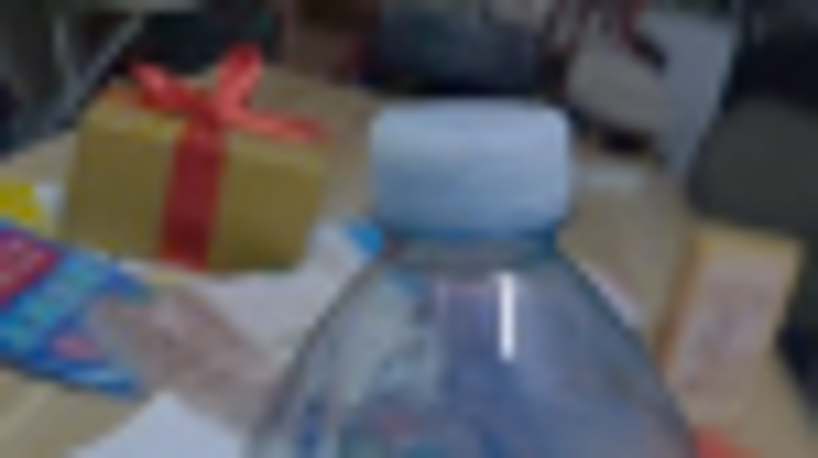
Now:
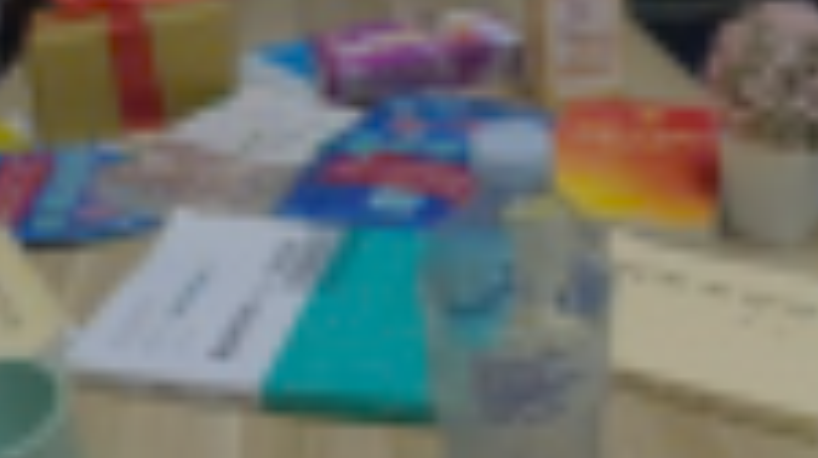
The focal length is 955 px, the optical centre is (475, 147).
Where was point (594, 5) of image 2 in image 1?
[745, 321]
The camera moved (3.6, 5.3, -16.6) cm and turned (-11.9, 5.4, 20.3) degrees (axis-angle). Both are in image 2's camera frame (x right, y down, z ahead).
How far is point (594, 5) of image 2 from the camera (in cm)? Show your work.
Same point in image 1: (745, 321)
Lens distortion: too large to triangulate
Estimated depth ≈ 90.8 cm
